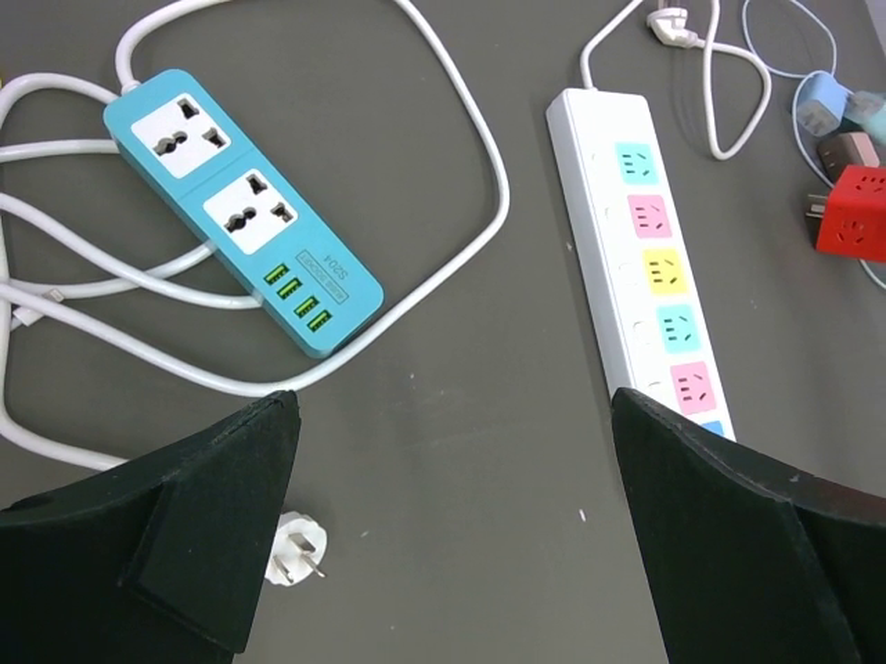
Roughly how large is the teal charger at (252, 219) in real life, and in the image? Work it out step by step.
Actual size: about 15.8 cm
Opposite edges: (133, 90), (354, 331)
Size in the image = sqrt((354 - 133)^2 + (331 - 90)^2) = 327 px
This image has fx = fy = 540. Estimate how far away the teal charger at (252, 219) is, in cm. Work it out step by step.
Depth = focal length * actual size / size in the image = 540 * 15.8 / 327 = 26.1 cm
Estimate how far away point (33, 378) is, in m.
0.255
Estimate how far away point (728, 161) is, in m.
0.481
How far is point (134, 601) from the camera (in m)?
0.075
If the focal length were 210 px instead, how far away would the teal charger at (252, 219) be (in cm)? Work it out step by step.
Depth = focal length * actual size / size in the image = 210 * 15.8 / 327 = 10.1 cm
